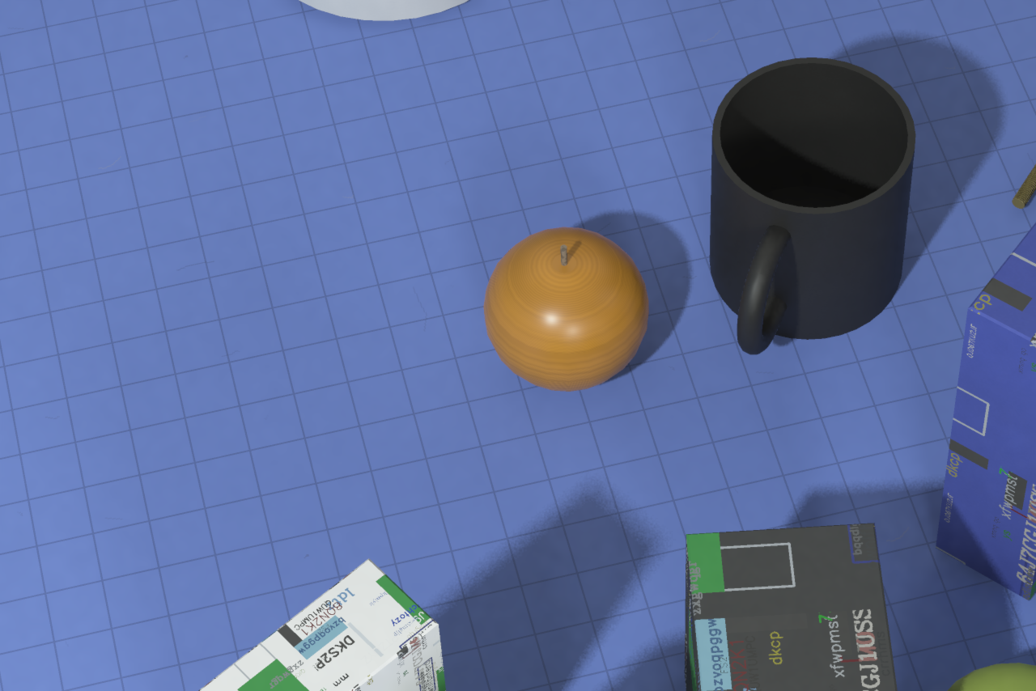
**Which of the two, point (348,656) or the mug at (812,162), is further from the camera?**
mug at (812,162)

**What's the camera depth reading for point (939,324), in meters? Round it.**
1.3

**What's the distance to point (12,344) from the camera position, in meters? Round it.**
1.3

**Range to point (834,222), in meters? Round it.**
1.2

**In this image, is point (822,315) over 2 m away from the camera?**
no

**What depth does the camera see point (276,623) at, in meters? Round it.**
1.2

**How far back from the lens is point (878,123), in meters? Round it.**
1.2

